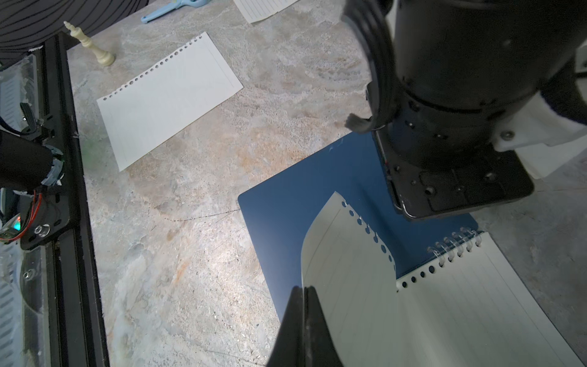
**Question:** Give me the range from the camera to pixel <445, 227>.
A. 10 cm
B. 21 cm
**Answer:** B

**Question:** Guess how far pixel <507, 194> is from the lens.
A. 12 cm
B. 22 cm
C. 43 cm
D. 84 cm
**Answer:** A

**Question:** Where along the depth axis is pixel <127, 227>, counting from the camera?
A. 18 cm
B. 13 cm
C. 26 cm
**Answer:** C

